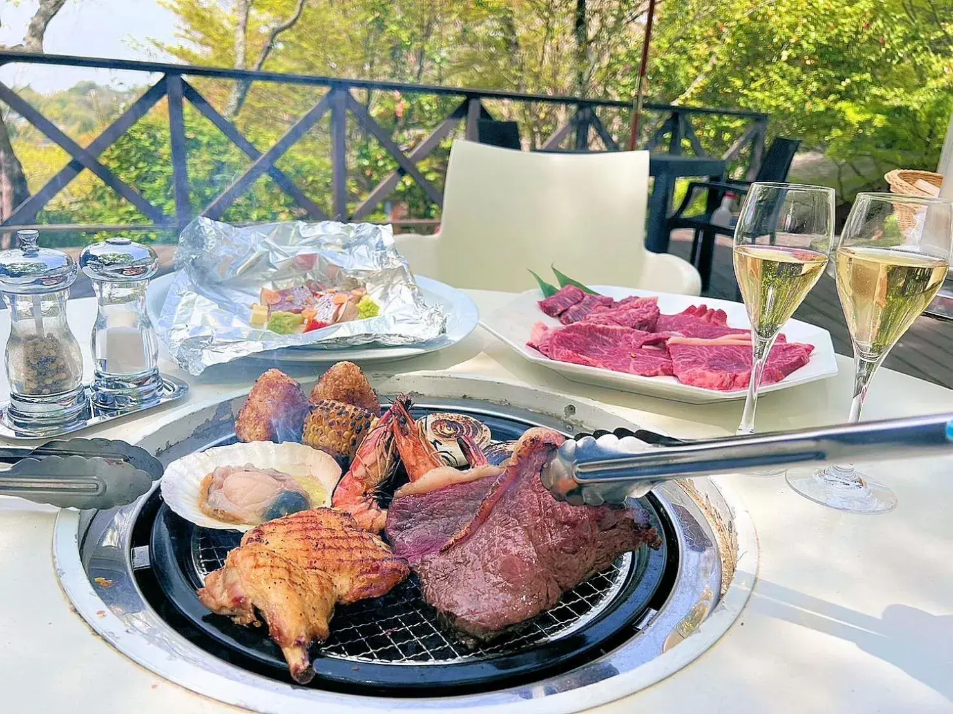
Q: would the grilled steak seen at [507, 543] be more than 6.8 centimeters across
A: Yes.
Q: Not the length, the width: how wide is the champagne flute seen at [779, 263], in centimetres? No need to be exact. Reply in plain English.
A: Somewhere near 6 centimeters.
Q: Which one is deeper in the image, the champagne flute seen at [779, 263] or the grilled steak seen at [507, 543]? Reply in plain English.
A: My answer is the champagne flute.
